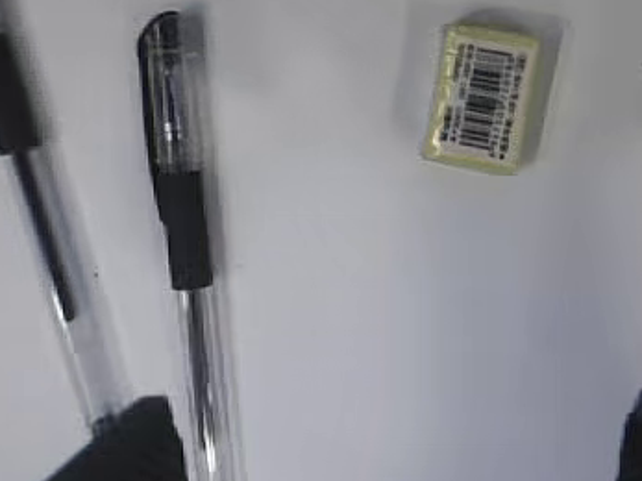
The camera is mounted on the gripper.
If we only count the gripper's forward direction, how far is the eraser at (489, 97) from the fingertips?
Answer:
3.8 in
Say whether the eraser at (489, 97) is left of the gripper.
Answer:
no
